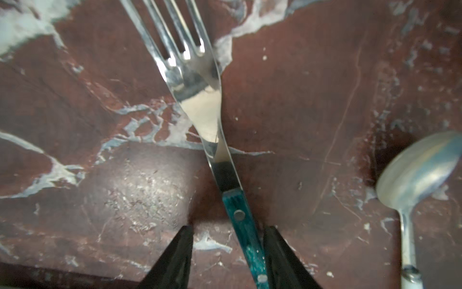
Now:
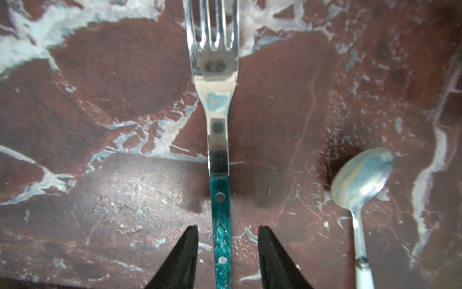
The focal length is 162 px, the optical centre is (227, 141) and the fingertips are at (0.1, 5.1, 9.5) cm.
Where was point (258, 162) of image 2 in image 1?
[288, 152]
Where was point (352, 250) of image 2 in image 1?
[397, 257]
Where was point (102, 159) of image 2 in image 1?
[112, 148]
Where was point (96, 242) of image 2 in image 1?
[108, 240]
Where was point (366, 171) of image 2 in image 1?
[424, 164]
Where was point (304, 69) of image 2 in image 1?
[348, 37]
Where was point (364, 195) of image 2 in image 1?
[417, 192]
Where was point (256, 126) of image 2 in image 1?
[286, 109]
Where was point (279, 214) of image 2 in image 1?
[310, 213]
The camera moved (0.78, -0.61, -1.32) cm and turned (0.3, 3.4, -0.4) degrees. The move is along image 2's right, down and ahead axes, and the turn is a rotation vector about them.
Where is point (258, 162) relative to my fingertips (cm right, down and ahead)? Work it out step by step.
In image 1: (288, 152)
Lens distortion: small
Corrected for the turn = (288, 152) rotated by (-0.3, -3.4, 0.4) degrees = (277, 153)
Parallax in x = 277 - 258 = 19 px
Pixels from centre = 277 - 227 = 50 px
Depth = (focal length * move right - pixels from centre * move ahead) / parallax = (162 * 0.78 - 50 * (-1.32)) / 19 = (126.36 - (-66)) / 19 = 192.36 / 19 = 10.1 cm
Right of the camera = (x - centre x) * depth / focal length = (258 - 227) * 10.1 / 162 = 1.9 cm
Down from the camera = (y - centre y) * depth / focal length = (162 - 141) * 10.1 / 162 = 1.3 cm
From the fingertips = (right, down, depth) - fingertips = (1.9, 1.3, 10.1) - (0.1, 5.1, 9.5) = (1.8, -3.8, 0.6) cm
Is that point where the fingertips would close? no
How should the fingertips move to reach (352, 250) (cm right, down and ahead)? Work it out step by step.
In image 1: (397, 257)
Lens distortion: small
Corrected for the turn = (397, 257) rotated by (-0.3, -3.4, 0.4) degrees = (378, 253)
Parallax in x = 378 - 352 = 26 px
Pixels from centre = 378 - 227 = 151 px
Depth = (focal length * move right - pixels from centre * move ahead) / parallax = (162 * 0.78 - 151 * (-1.32)) / 26 = (126.36 - (-199.32)) / 26 = 325.68 / 26 = 12.5 cm
Right of the camera: about 9.7 cm
Down from the camera: about 7.8 cm
From the fingertips = (right, down, depth) - fingertips = (9.7, 7.8, 12.5) - (0.1, 5.1, 9.5) = (9.6, 2.7, 3.0) cm
Is that point where the fingertips would close? no
